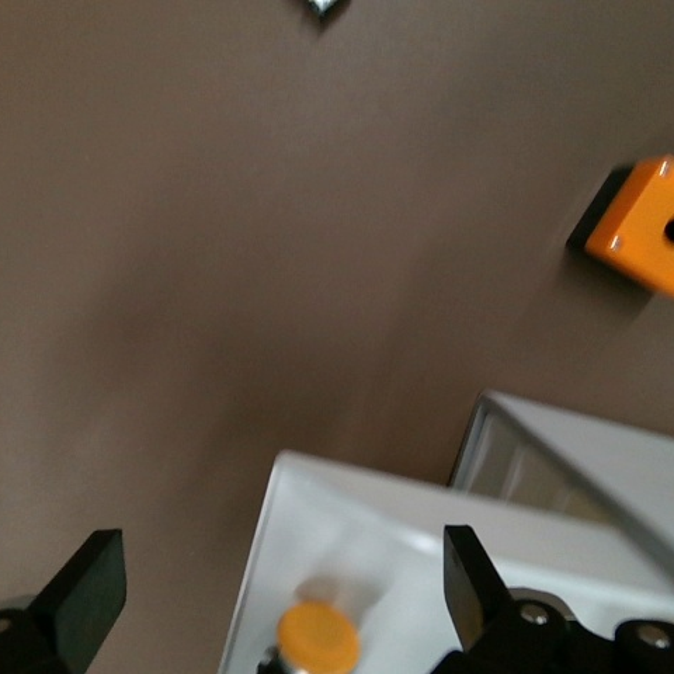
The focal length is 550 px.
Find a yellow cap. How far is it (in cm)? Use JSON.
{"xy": [318, 639], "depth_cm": 23.7}
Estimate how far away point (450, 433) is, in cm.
48.0
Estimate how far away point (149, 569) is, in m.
0.504
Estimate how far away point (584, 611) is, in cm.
21.0
